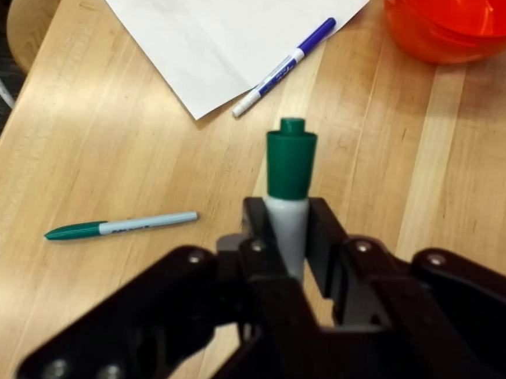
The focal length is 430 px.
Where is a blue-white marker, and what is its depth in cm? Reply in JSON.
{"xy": [325, 29], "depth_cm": 41.9}
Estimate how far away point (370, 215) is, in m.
0.387
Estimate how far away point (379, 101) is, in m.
0.410
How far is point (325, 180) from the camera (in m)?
0.397
